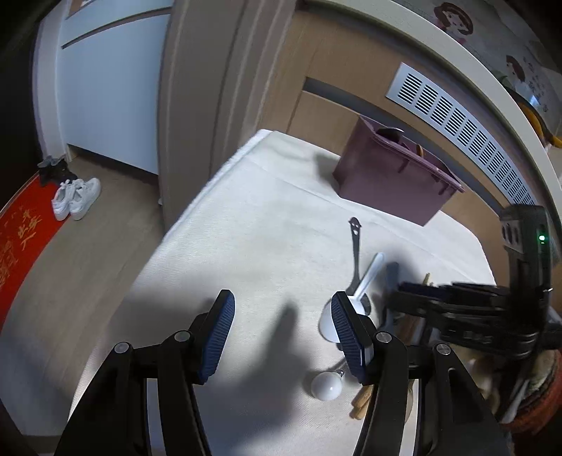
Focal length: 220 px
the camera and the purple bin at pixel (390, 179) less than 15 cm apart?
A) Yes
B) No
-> B
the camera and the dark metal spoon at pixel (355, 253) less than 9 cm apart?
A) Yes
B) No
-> B
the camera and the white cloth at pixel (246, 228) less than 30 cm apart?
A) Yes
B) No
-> A
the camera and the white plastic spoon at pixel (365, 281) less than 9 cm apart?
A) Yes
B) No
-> B
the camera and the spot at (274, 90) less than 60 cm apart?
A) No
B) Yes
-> B
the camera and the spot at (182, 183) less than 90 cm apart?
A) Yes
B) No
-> A
